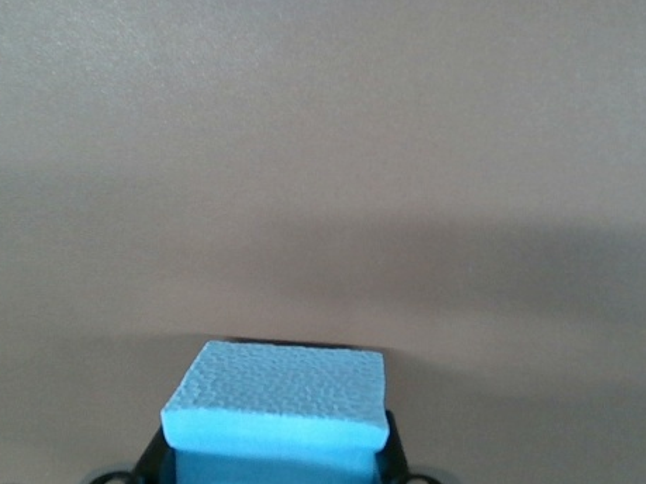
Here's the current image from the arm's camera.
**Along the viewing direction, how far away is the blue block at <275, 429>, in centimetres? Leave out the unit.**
14.2

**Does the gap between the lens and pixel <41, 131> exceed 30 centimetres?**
Nope

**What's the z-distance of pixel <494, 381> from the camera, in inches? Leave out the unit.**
7.9

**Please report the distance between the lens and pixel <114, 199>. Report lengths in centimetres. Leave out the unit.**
19.2

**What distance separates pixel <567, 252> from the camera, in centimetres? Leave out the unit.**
19.0

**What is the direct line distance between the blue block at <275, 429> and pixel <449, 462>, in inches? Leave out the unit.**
3.7

